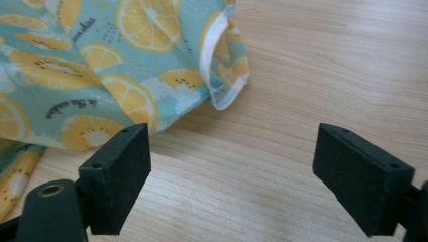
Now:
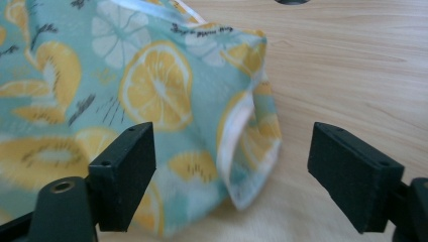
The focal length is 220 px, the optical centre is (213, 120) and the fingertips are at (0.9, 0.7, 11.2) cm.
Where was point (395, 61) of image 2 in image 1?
[338, 25]
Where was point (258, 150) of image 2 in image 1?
[232, 75]
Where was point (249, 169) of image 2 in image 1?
[225, 85]
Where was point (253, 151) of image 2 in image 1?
[228, 77]
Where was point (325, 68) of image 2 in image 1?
[286, 28]
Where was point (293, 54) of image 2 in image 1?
[261, 18]
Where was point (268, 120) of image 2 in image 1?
[239, 61]
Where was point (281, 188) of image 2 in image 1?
[249, 108]
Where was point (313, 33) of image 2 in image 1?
[277, 3]
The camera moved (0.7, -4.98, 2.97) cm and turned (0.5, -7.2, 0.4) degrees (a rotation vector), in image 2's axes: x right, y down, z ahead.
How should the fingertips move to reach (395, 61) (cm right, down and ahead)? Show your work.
In image 1: (338, 25)
Lens distortion: small
Without the rotation = (338, 25) rotated by (-0.5, 7.2, -0.4) degrees = (376, 18)
Shift in y = 18 - 61 = -43 px
Pixels from centre = 18 - 120 = -102 px
Depth = (focal length * move down - pixels from centre * move ahead) / shift = (220 * (-4.98) - (-102) * 2.97) / (-43) = (-1095.6 - (-302.94)) / (-43) = -792.66 / (-43) = 18.4 cm
Right of the camera: about 15.3 cm
Down from the camera: about -5.1 cm
From the fingertips = (right, down, depth) - fingertips = (15.3, -5.1, 18.4) - (0.9, 0.7, 11.2) = (14.4, -5.8, 7.2) cm
Would closing now pinch that exact spot? no
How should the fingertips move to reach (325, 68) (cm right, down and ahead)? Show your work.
In image 1: (286, 28)
Lens distortion: small
Without the rotation = (286, 28) rotated by (-0.5, 7.2, -0.4) degrees = (317, 25)
Shift in y = 25 - 68 = -43 px
Pixels from centre = 25 - 120 = -95 px
Depth = (focal length * move down - pixels from centre * move ahead) / shift = (220 * (-4.98) - (-95) * 2.97) / (-43) = (-1095.6 - (-282.15)) / (-43) = -813.45 / (-43) = 18.9 cm
Right of the camera = (x - centre x) * depth / focal length = (325 - 213) * 18.9 / 220 = 9.6 cm
Down from the camera = (y - centre y) * depth / focal length = (68 - 120) * 18.9 / 220 = -4.5 cm
From the fingertips = (right, down, depth) - fingertips = (9.6, -4.5, 18.9) - (0.9, 0.7, 11.2) = (8.7, -5.2, 7.7) cm
Would closing now pinch that exact spot? no
